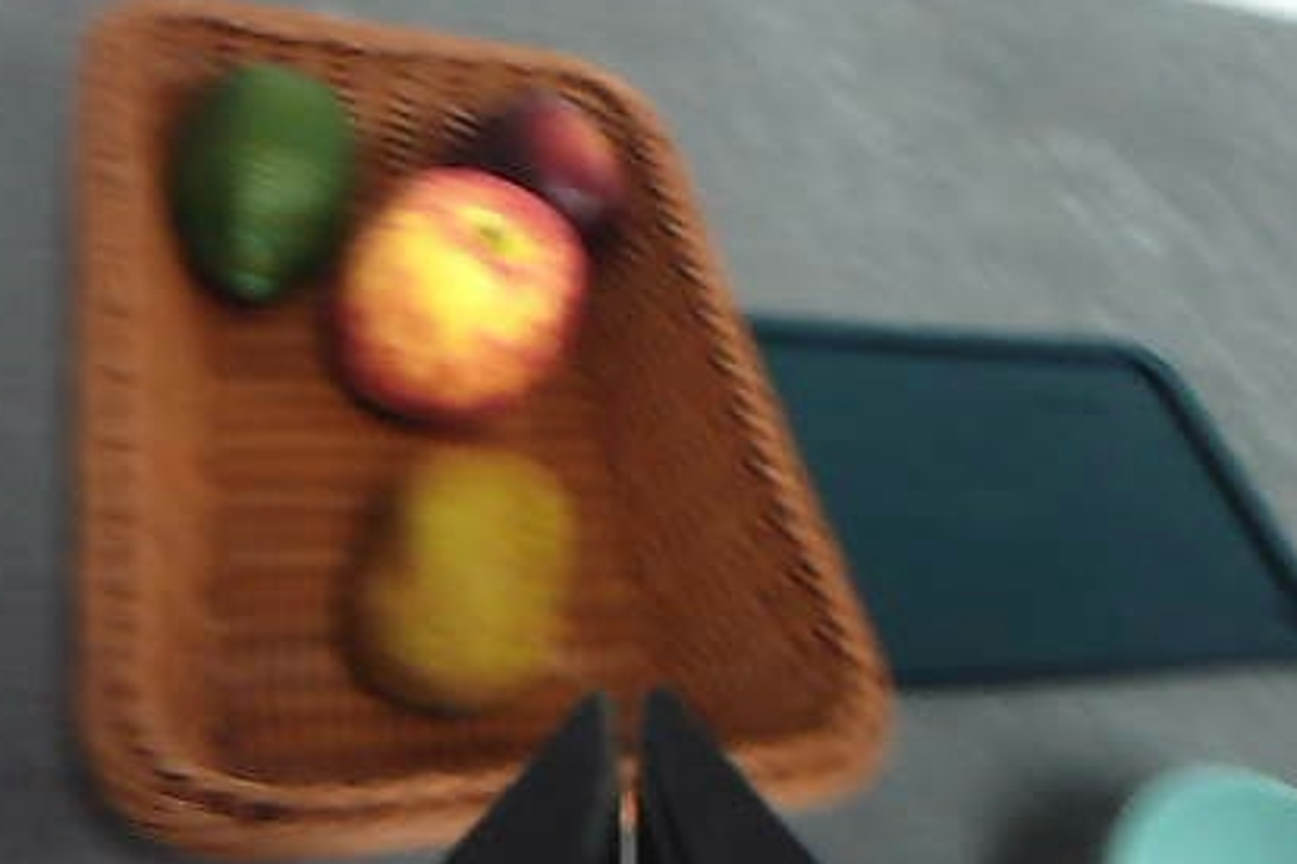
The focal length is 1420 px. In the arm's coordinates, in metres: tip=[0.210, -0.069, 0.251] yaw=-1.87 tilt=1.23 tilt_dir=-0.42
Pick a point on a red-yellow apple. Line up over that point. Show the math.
Red-yellow apple: at (456, 287)
Spot straight below the gripper: below the image
Offset right in the image ≈ -0.001 m
Offset up in the image ≈ 0.245 m
Image right, in the arm's axes = (cos(yaw), sin(yaw)) = (cos(-1.87), sin(-1.87)) = (-0.295, -0.956)
Image up, in the arm's axes = (-sin(yaw), cos(yaw)) = (0.956, -0.295)
Move = offset right × image right + offset up × image up = -0.001 × (-0.295, -0.956) + 0.245 × (0.956, -0.295) = (0.235, -0.071) m
Goal = tip + move = (0.210, -0.069) + (0.235, -0.071) = (0.445, -0.140) m
Distance to move = √(0.235² + (-0.071)²) = 0.245 m
Lined up before moving (within 0.02 m)? 0.245 ≥ 0.02, so no
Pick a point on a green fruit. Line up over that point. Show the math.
Green fruit: at (259, 180)
Spot straight below the gripper: below the image
Offset right in the image ≈ -0.063 m
Offset up in the image ≈ 0.284 m
Image right, in the arm's axes = (cos(yaw), sin(yaw)) = (cos(-1.87), sin(-1.87)) = (-0.295, -0.956)
Image up, in the arm's axes = (-sin(yaw), cos(yaw)) = (0.956, -0.295)
Move = offset right × image right + offset up × image up = -0.063 × (-0.295, -0.956) + 0.284 × (0.956, -0.295) = (0.290, -0.024) m
Goal = tip + move = (0.210, -0.069) + (0.290, -0.024) = (0.500, -0.093) m
Distance to move = √(0.290² + (-0.024)²) = 0.291 m
Lined up before moving (within 0.02 m)? 0.291 ≥ 0.02, so no
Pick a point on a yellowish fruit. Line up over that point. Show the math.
Yellowish fruit: at (463, 573)
Spot straight below the gripper: below the image
Offset right in the image ≈ 0.013 m
Offset up in the image ≈ 0.162 m
Image right, in the arm's axes = (cos(yaw), sin(yaw)) = (cos(-1.87), sin(-1.87)) = (-0.295, -0.956)
Image up, in the arm's axes = (-sin(yaw), cos(yaw)) = (0.956, -0.295)
Move = offset right × image right + offset up × image up = 0.013 × (-0.295, -0.956) + 0.162 × (0.956, -0.295) = (0.151, -0.060) m
Goal = tip + move = (0.210, -0.069) + (0.151, -0.060) = (0.361, -0.129) m
Distance to move = √(0.151² + (-0.060)²) = 0.162 m
Lined up before moving (within 0.02 m)? 0.162 ≥ 0.02, so no
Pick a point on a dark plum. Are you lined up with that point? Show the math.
Dark plum: at (551, 155)
Spot straight below the gripper: below the image
Offset right in the image ≈ 0.022 m
Offset up in the image ≈ 0.320 m
Image right, in the arm's axes = (cos(yaw), sin(yaw)) = (cos(-1.87), sin(-1.87)) = (-0.295, -0.956)
Image up, in the arm's axes = (-sin(yaw), cos(yaw)) = (0.956, -0.295)
Move = offset right × image right + offset up × image up = 0.022 × (-0.295, -0.956) + 0.320 × (0.956, -0.295) = (0.299, -0.115) m
Goal = tip + move = (0.210, -0.069) + (0.299, -0.115) = (0.509, -0.184) m
Distance to move = √(0.299² + (-0.115)²) = 0.320 m
Lined up (within 0.02 m)? 0.320 ≥ 0.02, so no
